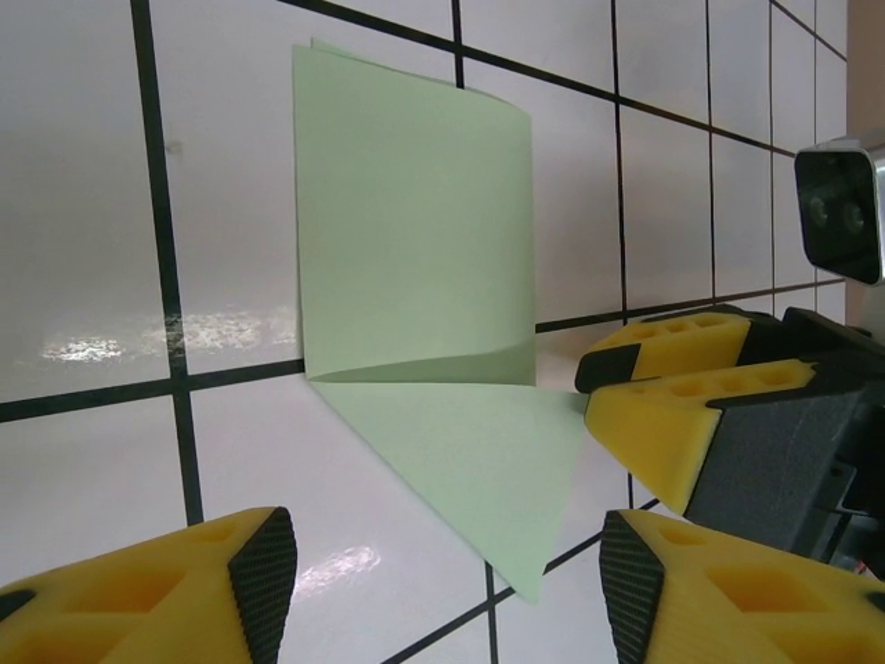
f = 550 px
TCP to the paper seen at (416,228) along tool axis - 11 cm
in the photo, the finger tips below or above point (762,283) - below
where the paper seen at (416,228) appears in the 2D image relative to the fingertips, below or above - above
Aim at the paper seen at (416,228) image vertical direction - up
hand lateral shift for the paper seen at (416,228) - left 1 cm
